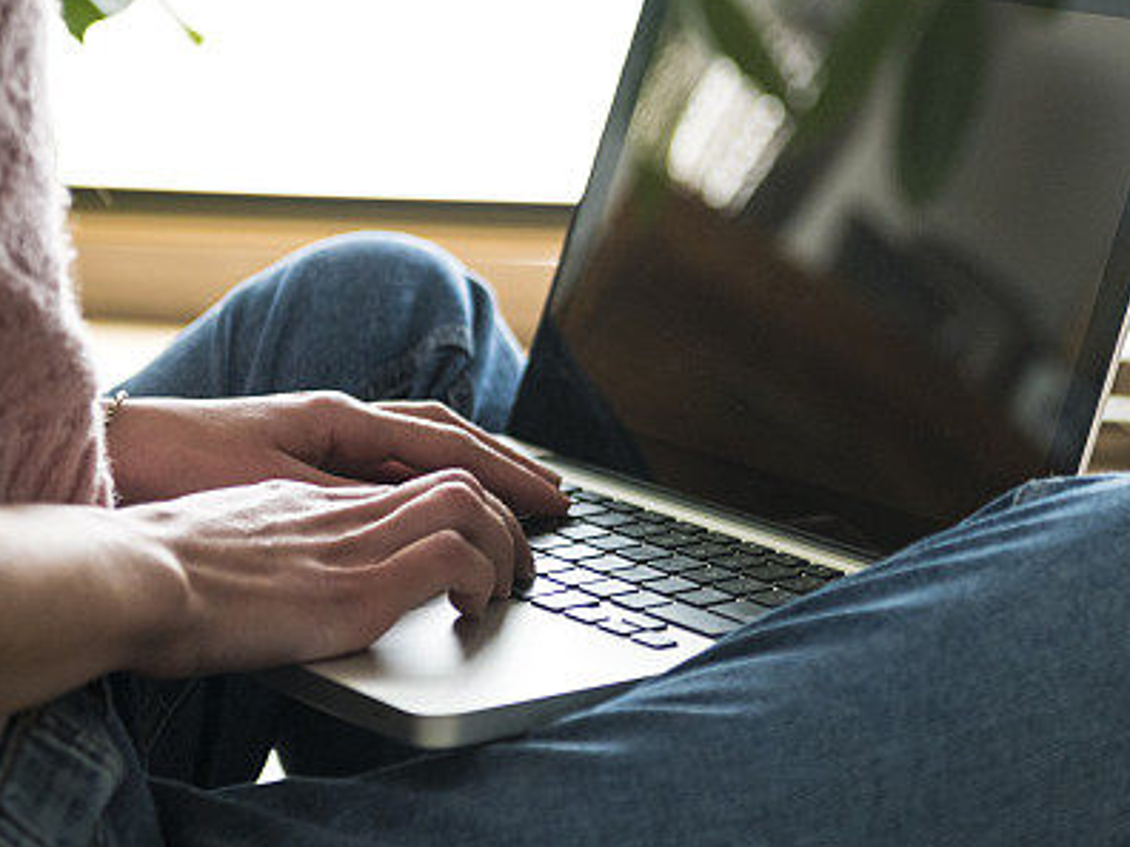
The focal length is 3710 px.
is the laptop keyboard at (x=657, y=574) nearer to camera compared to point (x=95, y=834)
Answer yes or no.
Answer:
no
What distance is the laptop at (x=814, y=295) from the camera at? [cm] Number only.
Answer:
138.3
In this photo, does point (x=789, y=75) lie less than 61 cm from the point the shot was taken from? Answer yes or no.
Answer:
no
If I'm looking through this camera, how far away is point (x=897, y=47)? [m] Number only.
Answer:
1.385
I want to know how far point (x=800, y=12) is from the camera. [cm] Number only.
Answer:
142.1
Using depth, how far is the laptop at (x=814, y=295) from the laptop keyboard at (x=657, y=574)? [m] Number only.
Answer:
0.141
